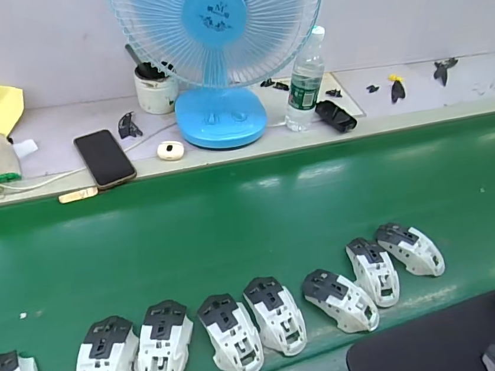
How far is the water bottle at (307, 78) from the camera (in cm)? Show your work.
Endpoints: (318, 25), (293, 131)
True span ≈ 23.5 cm
Span in pixels = sqrt((318 - 293)^2 + (131 - 25)^2) = 109 px
Focal length ≈ 350 px
Distance from the camera = focal length * true span / span in pixels = 350 * 23.5 / 109 = 75.5 cm
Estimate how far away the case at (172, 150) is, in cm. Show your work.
Endpoints: (156, 150), (184, 150)
True span ≈ 5.8 cm
Span in pixels = 184 - 156 = 28 px
Distance from the camera = focal length * true span / span in pixels = 350 * 5.8 / 28 = 72.5 cm
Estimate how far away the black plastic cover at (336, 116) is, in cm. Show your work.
Endpoints: (317, 103), (353, 128)
True span ≈ 10.7 cm
Span in pixels = sqrt((353 - 317)^2 + (128 - 103)^2) = 44 px
Distance from the camera = focal length * true span / span in pixels = 350 * 10.7 / 44 = 85.1 cm
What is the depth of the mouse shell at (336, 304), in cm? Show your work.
Endpoints: (309, 273), (374, 330)
True span ≈ 12.9 cm
Span in pixels = sqrt((374 - 309)^2 + (330 - 273)^2) = 86 px
Distance from the camera = focal length * true span / span in pixels = 350 * 12.9 / 86 = 52.5 cm
